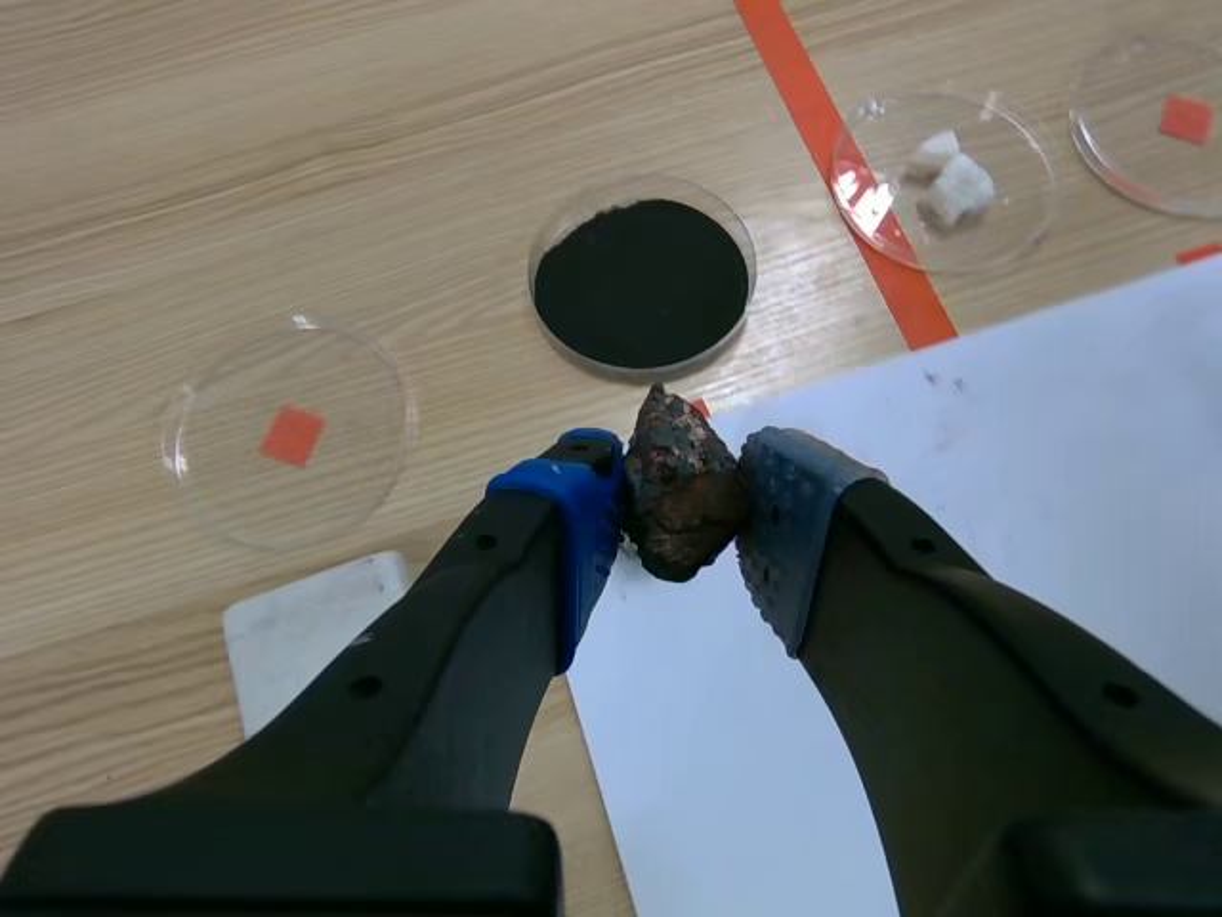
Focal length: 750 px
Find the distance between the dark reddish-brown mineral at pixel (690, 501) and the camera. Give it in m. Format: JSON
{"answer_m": 0.138}
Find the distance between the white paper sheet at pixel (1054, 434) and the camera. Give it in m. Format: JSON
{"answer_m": 0.273}
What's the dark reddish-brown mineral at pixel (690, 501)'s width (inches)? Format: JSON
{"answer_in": 0.9}
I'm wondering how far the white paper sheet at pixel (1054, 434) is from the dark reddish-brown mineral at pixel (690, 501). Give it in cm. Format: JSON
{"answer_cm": 20.0}
